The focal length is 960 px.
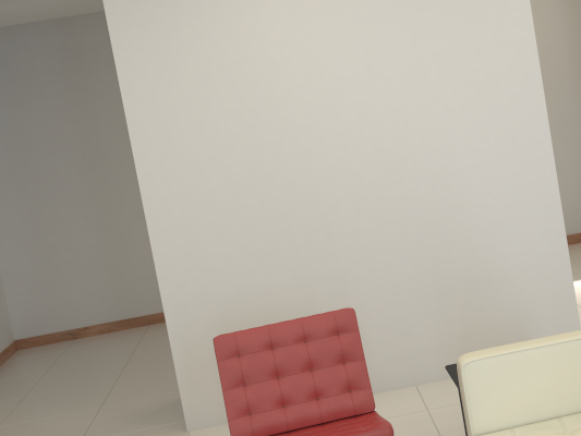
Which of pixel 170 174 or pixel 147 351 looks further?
pixel 147 351

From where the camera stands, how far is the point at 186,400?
5943 millimetres

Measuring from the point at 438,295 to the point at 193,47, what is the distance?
2096mm

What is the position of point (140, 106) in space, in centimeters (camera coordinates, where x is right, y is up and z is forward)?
(-87, 66, 574)

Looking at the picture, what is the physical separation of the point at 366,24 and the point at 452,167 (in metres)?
1.00

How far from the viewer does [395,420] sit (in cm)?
542

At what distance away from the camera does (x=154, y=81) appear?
5718 mm

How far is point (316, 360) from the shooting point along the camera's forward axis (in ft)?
15.3

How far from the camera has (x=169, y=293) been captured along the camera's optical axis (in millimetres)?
5866

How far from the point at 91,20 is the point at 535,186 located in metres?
4.93

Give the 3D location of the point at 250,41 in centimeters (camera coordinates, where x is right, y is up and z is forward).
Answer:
(-24, 104, 570)

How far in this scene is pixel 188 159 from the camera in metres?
5.77

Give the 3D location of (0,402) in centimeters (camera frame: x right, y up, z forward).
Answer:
(-216, -138, 756)

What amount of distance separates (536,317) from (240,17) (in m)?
2.57

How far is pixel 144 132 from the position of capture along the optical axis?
18.9 feet

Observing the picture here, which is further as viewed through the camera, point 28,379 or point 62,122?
point 62,122

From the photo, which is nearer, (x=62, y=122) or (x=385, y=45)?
(x=385, y=45)

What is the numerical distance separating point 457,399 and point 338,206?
1.33 m

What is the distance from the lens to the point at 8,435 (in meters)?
6.66

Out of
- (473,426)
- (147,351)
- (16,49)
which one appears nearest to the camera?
(473,426)

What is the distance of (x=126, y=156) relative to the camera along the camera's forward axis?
9.20 m

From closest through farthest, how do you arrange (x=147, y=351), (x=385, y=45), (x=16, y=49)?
1. (x=385, y=45)
2. (x=147, y=351)
3. (x=16, y=49)

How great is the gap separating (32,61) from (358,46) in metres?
4.39
